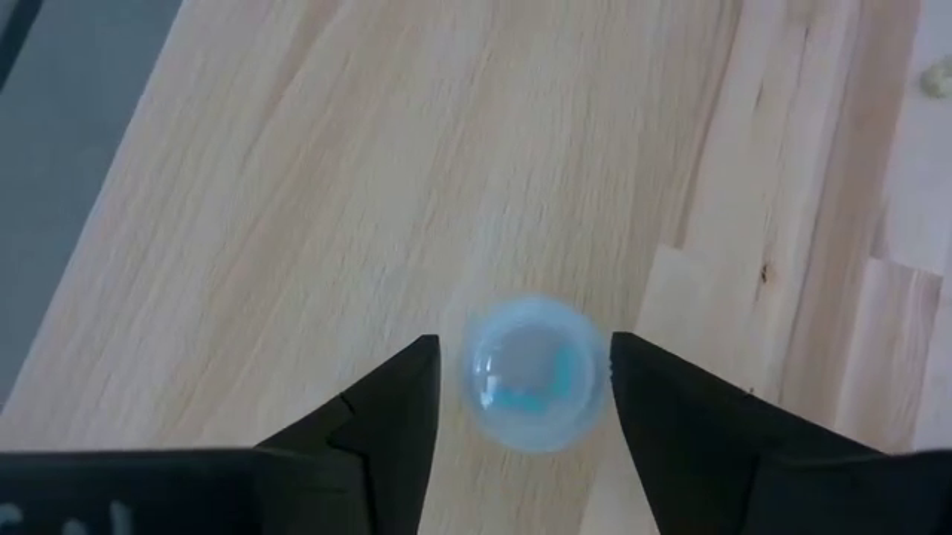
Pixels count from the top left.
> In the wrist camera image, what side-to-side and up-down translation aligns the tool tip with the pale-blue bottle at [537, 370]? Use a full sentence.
For the TCP to aim directly at the pale-blue bottle at [537, 370], the required in-plane correction is 0.8 cm right and 2.6 cm down.
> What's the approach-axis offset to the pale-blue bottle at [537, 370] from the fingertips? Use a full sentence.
The fingertips would come level with the pale-blue bottle at [537, 370] after a forward move of 3.6 cm.
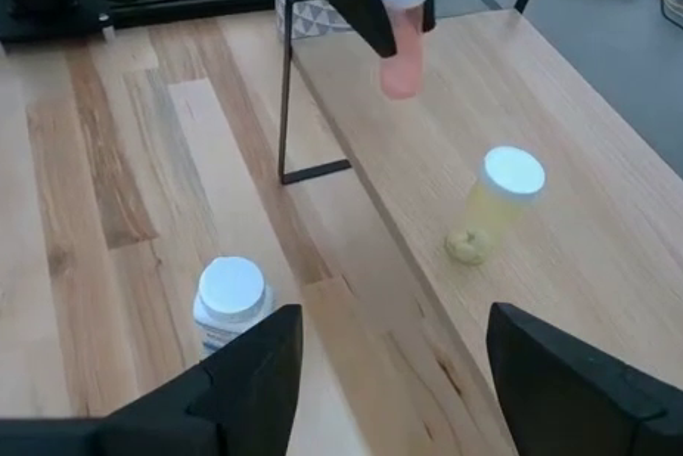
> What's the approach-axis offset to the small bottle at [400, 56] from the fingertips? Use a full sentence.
The fingertips would come level with the small bottle at [400, 56] after a forward move of 18.3 cm.
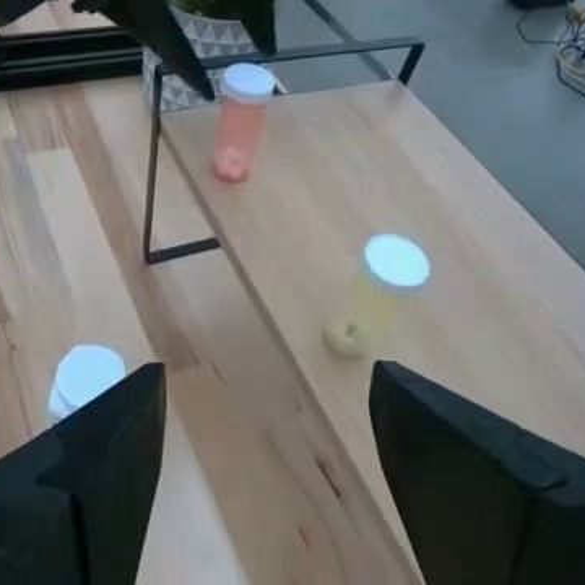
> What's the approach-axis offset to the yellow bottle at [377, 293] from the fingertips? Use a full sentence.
The fingertips would come level with the yellow bottle at [377, 293] after a forward move of 10.7 cm.
